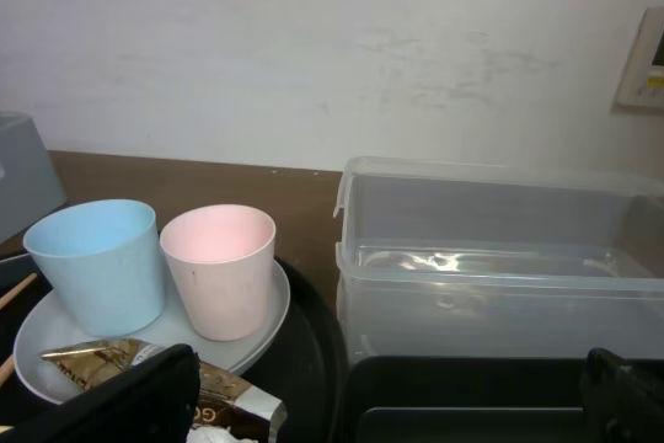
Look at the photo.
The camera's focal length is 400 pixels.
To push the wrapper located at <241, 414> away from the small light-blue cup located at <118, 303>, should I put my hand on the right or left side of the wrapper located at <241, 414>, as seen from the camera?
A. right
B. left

B. left

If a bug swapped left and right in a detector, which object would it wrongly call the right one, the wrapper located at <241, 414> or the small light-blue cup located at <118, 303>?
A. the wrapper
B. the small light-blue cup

B. the small light-blue cup

